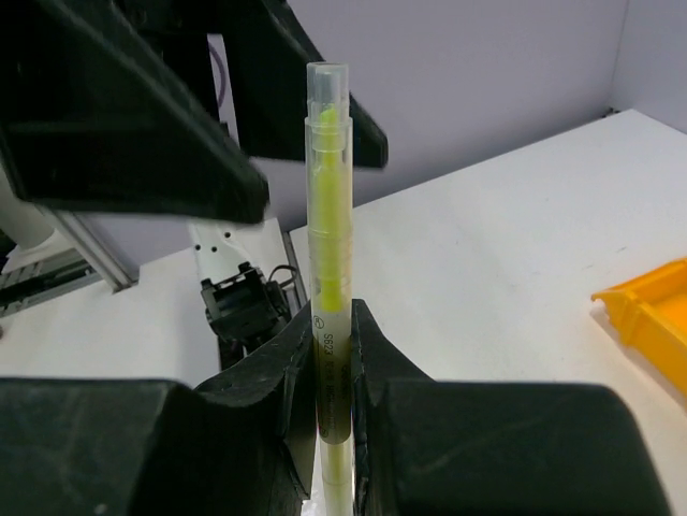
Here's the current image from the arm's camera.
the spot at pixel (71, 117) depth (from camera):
0.122 m
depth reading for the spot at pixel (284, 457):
0.074 m
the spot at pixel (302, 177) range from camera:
0.758 m
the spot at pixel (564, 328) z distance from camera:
0.505 m
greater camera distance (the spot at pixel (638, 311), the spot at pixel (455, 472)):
The spot at pixel (638, 311)
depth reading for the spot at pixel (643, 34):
0.728 m
